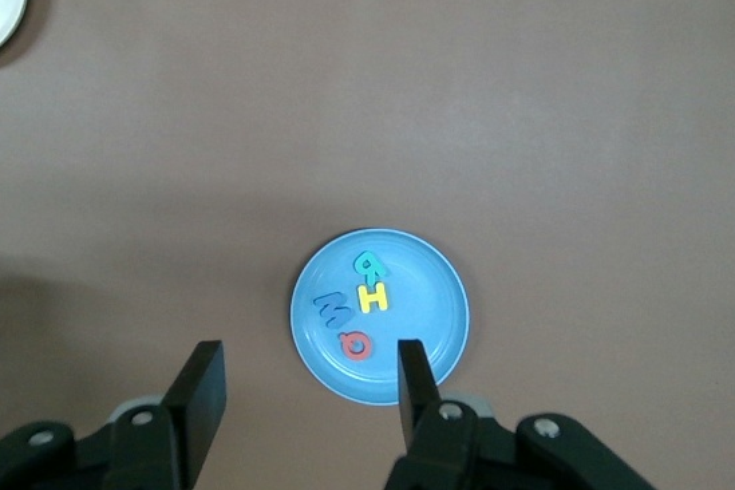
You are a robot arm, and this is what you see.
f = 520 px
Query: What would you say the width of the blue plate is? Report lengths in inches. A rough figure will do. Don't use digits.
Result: Eight inches.
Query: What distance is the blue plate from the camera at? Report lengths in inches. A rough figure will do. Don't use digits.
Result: Twenty-three inches.
